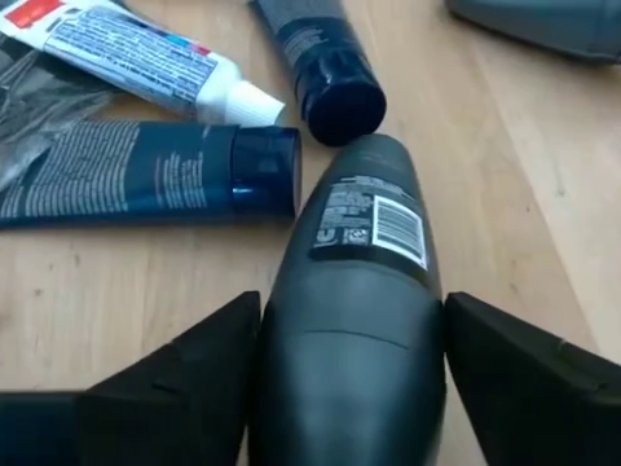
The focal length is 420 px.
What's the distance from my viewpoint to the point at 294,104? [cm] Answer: Roughly 17 centimeters from the viewpoint.
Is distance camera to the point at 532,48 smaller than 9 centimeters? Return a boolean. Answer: False
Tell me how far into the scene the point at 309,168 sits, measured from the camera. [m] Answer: Its depth is about 0.16 meters.
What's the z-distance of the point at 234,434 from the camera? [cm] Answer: The depth is 8 centimeters.
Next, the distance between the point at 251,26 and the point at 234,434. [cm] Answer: It's about 17 centimeters.
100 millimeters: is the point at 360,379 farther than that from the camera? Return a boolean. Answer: False
